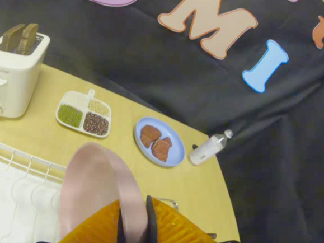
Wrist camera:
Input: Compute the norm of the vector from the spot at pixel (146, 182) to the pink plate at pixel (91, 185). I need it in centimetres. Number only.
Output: 29.9
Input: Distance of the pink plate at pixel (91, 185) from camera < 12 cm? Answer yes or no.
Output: no
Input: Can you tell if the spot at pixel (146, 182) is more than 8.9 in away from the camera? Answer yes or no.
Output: yes
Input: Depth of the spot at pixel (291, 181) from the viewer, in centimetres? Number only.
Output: 76.5
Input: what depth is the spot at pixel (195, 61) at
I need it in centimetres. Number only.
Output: 72.5
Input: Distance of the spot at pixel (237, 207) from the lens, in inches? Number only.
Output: 37.7
